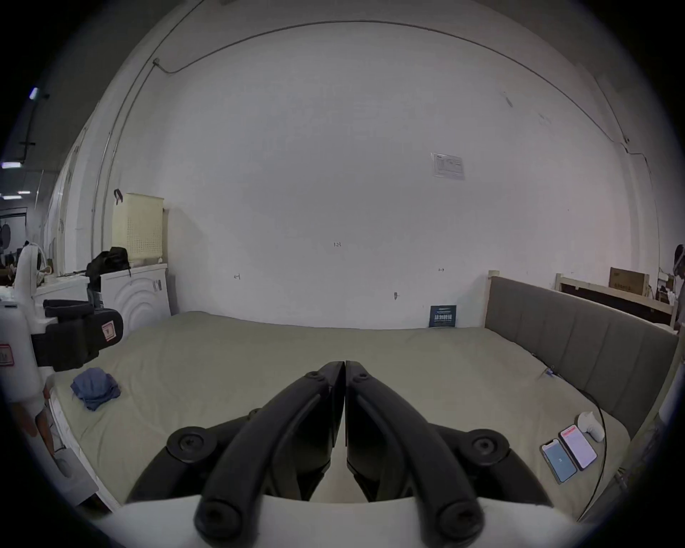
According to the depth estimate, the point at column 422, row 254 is 108.9 cm from the camera.
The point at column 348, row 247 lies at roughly 110.9 cm from the camera.
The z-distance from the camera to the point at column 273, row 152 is 106.0 cm.
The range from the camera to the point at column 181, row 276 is 120.8 cm.
